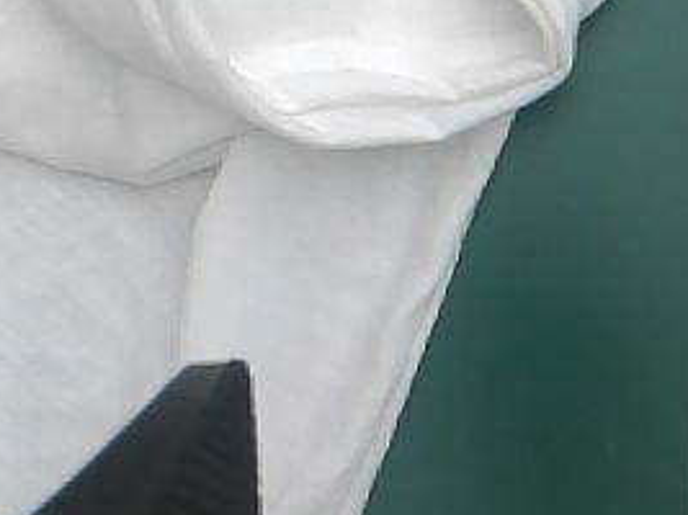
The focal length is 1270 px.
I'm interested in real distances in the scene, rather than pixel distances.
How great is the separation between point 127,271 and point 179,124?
41 millimetres

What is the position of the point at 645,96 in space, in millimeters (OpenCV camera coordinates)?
(80, -42, 330)

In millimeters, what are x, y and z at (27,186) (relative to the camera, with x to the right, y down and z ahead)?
(-84, -19, 348)

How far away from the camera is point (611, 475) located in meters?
0.332

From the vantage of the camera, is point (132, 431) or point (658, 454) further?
point (658, 454)

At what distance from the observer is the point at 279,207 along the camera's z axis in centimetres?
33.4

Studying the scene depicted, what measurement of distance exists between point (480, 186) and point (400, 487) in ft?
0.265

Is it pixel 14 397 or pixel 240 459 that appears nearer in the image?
pixel 240 459

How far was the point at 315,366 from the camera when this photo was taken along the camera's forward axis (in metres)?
0.336

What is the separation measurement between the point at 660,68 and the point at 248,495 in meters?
0.239

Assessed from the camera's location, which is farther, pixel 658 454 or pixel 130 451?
pixel 658 454

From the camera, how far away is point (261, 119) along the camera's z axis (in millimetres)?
321

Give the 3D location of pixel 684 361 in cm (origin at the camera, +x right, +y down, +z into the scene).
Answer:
(8.8, 2.7, 32.9)

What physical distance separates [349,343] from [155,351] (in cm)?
5.0

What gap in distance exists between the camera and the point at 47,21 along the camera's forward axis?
13.58 inches

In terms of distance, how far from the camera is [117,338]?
343 mm

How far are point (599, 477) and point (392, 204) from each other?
8.8 centimetres

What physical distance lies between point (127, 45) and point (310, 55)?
0.046 metres

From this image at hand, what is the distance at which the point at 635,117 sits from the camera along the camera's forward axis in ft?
1.084

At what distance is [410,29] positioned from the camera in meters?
0.321

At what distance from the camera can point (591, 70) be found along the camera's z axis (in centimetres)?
33.2
